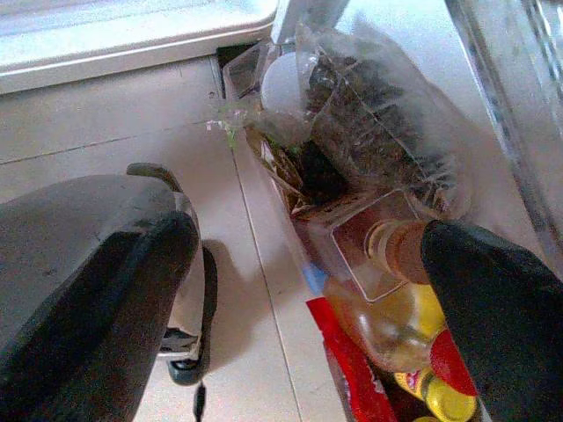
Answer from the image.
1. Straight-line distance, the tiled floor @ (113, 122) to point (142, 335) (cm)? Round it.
59 cm
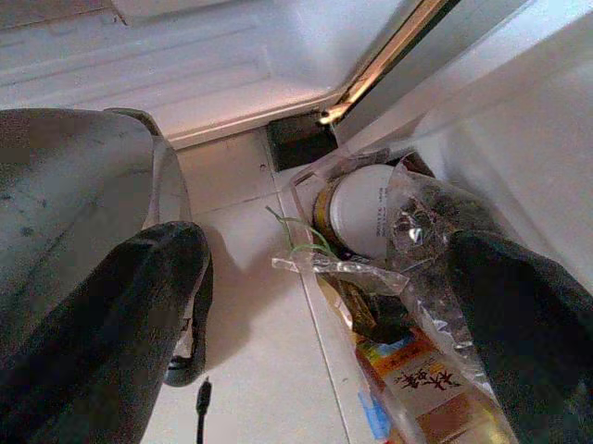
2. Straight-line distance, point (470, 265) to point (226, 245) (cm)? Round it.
51 cm
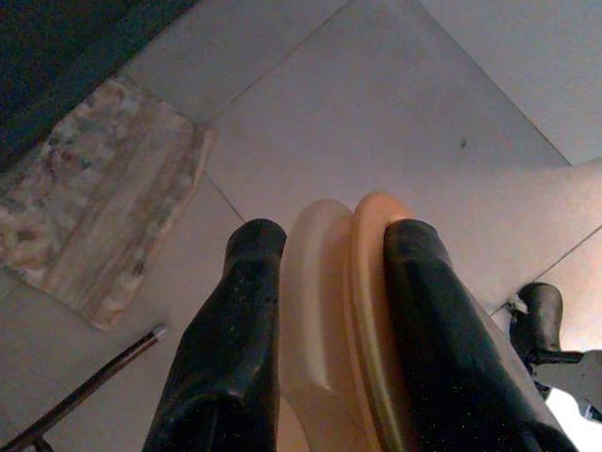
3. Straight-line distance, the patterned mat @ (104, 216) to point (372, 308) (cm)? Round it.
64 cm
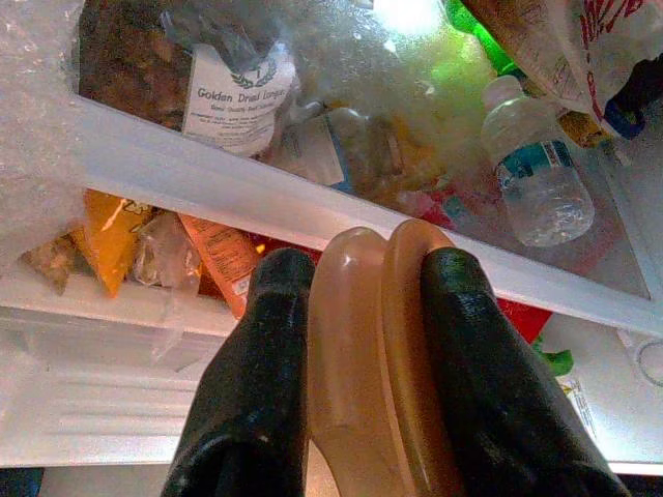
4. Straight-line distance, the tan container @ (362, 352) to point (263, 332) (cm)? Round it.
2 cm
